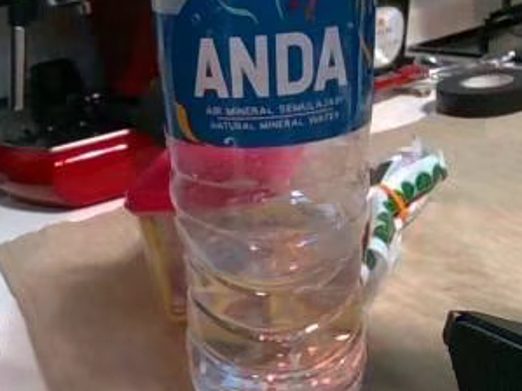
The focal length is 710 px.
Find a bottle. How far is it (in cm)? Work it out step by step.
Position in the image: (273, 137)
Edge pixels: (168, 137), (369, 137)
Apparent size = 369 − 168 = 201 px
Actual size ≈ 5.6 cm
Distance from the camera = focal length × actual size / apparent size = 710 × 5.6 / 201 = 19.8 cm
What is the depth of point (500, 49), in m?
0.64
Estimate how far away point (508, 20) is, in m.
0.69
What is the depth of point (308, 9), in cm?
17.3
